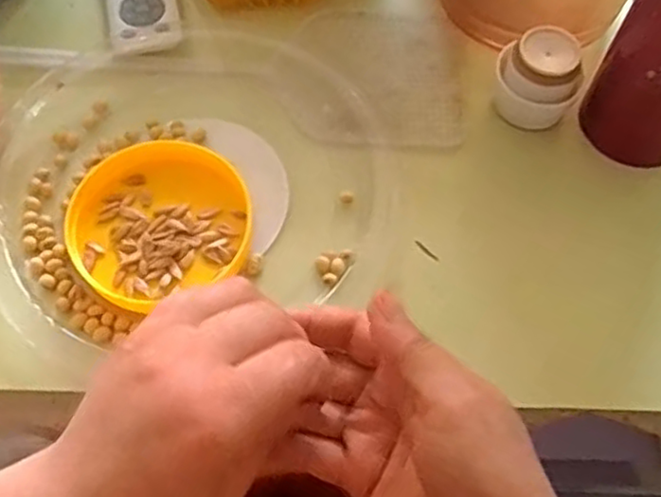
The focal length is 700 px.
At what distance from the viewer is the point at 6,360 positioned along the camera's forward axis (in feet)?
1.18

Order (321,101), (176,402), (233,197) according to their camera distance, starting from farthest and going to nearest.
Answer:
(321,101)
(233,197)
(176,402)

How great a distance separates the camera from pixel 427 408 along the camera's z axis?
26.5cm

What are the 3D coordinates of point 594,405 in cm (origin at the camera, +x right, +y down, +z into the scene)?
(13.5, 8.0, 35.7)

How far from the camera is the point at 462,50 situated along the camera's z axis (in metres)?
0.47

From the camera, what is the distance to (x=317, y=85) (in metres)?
0.44

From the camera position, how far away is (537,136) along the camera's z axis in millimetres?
437

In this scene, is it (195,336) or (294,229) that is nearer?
(195,336)

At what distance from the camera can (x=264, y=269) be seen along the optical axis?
388 mm

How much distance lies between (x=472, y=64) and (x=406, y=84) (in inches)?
1.91

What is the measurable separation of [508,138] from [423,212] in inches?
3.16

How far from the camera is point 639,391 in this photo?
0.36 m

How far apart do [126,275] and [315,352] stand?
0.15 m

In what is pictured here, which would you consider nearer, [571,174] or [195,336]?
[195,336]

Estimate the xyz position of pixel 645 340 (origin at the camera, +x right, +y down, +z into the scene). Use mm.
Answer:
(170, 50, 375)

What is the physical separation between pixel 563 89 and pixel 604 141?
0.04m

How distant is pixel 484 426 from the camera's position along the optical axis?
25.7cm

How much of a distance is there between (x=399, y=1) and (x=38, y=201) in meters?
0.28

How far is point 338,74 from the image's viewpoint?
45.0 cm

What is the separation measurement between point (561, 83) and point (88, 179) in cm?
27.4

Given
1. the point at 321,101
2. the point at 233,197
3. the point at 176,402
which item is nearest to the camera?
the point at 176,402

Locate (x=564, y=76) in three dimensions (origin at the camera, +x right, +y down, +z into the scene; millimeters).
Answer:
(133, -98, 396)
